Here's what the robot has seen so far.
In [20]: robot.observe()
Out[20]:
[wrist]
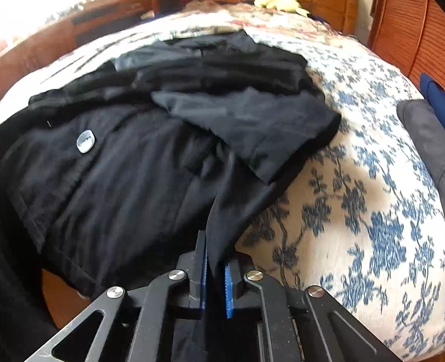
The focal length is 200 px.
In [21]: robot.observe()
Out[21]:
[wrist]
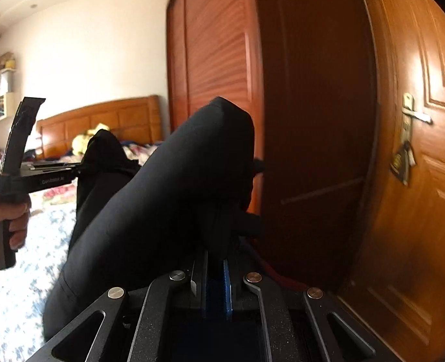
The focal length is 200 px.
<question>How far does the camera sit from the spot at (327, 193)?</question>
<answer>That's 53.4 centimeters.</answer>
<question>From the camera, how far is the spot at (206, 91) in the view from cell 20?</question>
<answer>It's 23.8 centimeters away.</answer>
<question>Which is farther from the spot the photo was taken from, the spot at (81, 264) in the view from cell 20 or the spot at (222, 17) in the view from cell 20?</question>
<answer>That would be the spot at (222, 17) in the view from cell 20.</answer>
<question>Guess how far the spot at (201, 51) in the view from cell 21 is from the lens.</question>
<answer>Roughly 67.3 centimeters from the viewpoint.</answer>
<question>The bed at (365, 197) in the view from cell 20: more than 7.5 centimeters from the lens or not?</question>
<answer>yes</answer>
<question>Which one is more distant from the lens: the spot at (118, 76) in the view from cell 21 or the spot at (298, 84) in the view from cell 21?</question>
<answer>The spot at (118, 76) in the view from cell 21, it's more distant.</answer>
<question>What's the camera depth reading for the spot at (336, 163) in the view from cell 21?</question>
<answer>It's 51.2 centimeters away.</answer>
